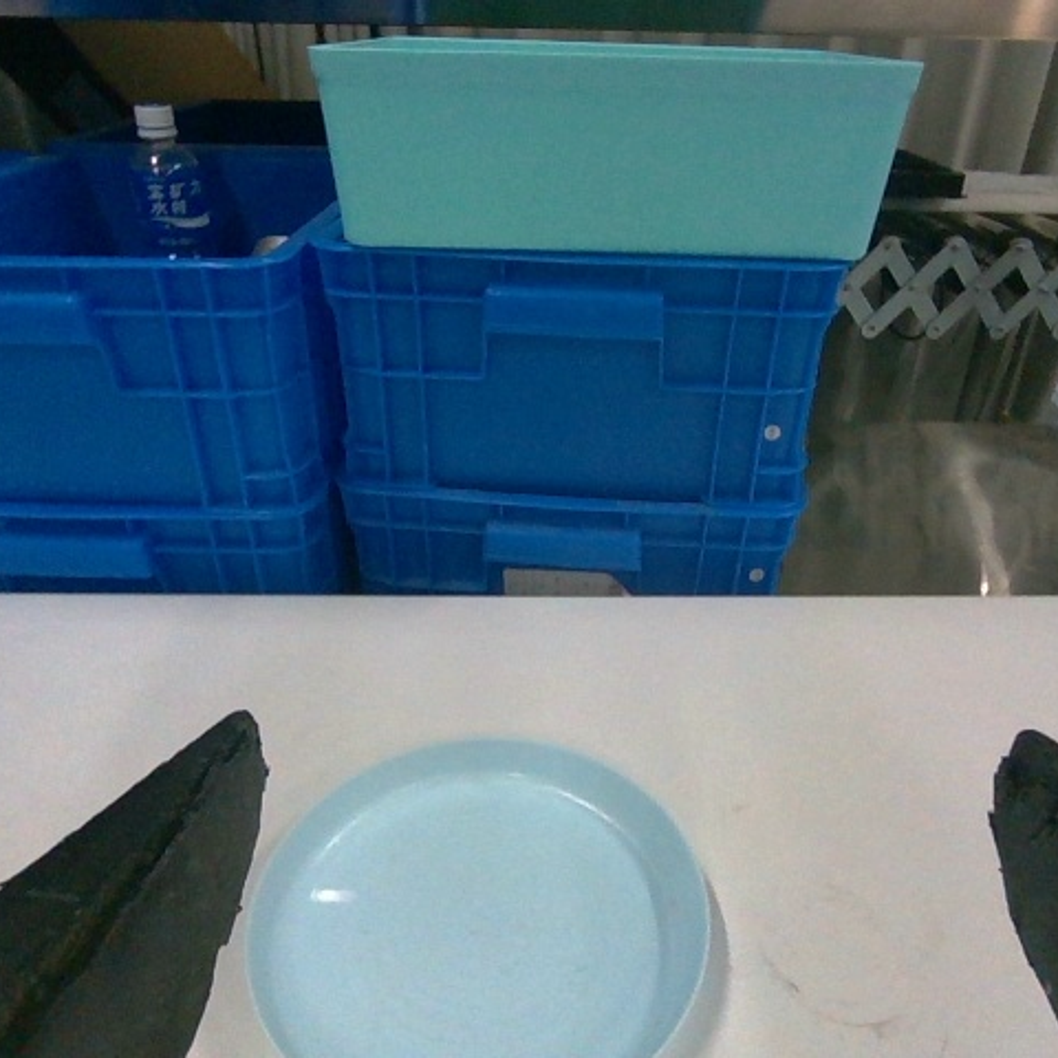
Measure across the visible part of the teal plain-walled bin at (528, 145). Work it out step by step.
True size ~ 29.9 cm
Opposite edges: (329, 139), (893, 156)
Size in the image = sqrt((893 - 329)**2 + (156 - 139)**2) = 564 px
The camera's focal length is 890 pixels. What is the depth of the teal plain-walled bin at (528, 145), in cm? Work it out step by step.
Depth = focal length * true size / size in the image = 890 * 29.9 / 564 = 47.2 cm
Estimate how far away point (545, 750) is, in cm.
43.7
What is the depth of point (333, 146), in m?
0.472
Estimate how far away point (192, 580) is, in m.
0.579
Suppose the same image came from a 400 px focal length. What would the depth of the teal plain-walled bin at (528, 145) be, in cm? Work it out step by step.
Depth = focal length * true size / size in the image = 400 * 29.9 / 564 = 21.2 cm
